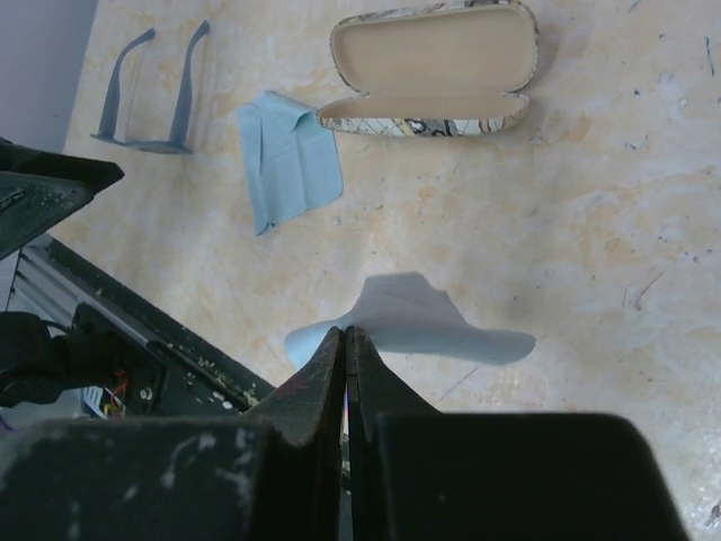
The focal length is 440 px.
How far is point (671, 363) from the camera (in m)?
0.257
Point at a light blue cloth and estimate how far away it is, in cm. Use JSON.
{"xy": [294, 175], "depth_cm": 41.2}
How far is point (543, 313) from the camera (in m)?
0.295
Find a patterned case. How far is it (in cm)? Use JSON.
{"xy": [372, 126], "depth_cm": 31.2}
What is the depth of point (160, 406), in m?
0.489
